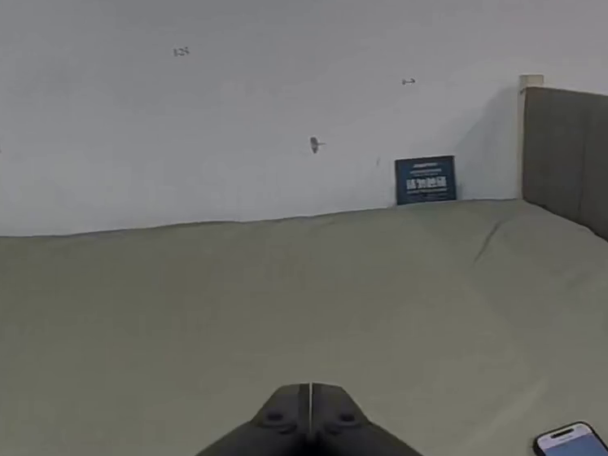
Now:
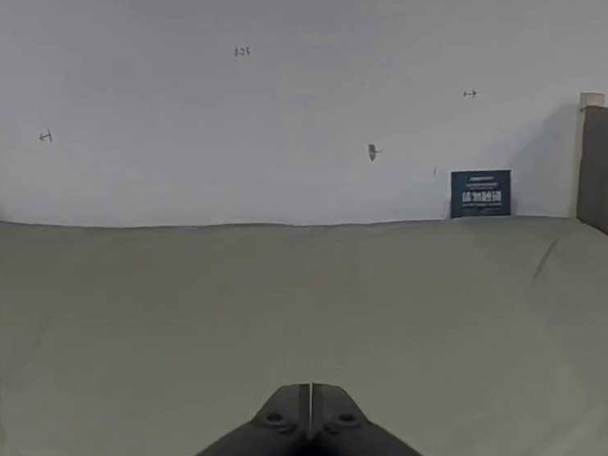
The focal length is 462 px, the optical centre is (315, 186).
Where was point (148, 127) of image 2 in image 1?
[93, 132]
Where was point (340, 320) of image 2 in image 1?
[284, 309]
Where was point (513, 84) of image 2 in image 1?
[452, 70]
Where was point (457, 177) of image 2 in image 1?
[401, 164]
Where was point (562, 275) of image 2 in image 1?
[506, 254]
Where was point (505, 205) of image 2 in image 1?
[451, 190]
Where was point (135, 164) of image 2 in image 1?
[82, 169]
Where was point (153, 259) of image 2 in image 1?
[102, 262]
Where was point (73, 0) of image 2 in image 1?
[15, 9]
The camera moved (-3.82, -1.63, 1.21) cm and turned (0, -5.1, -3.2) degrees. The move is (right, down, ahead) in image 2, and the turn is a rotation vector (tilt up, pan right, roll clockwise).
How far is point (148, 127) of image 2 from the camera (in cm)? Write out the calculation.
Match in image 1: (93, 132)
Lens distortion: too large to triangulate
Depth by eye ~ 125.7 cm
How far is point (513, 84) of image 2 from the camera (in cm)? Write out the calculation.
Match in image 1: (452, 70)
Lens distortion: too large to triangulate
Depth by eye ~ 119.3 cm
